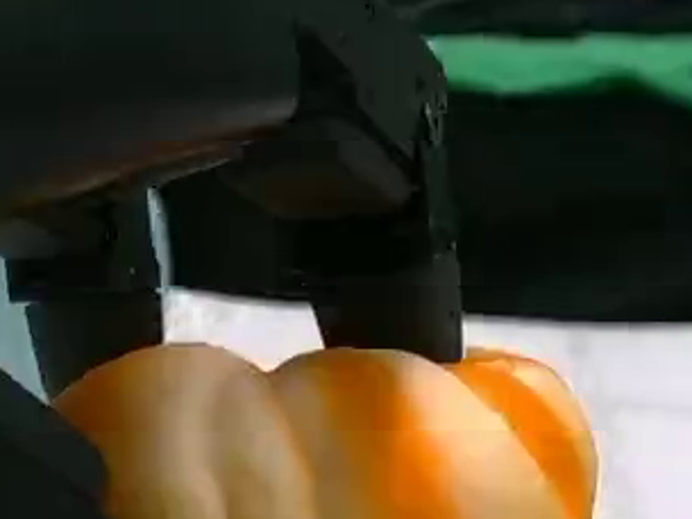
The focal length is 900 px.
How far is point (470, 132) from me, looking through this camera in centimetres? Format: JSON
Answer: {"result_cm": 62.4}
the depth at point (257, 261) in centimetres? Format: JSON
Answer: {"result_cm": 60.9}
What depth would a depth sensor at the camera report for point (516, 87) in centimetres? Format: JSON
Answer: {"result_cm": 61.7}
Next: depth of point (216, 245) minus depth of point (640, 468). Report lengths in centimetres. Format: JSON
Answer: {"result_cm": 30.0}
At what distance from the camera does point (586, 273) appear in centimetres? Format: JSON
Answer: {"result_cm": 63.4}
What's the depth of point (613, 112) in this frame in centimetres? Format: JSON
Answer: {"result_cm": 61.7}
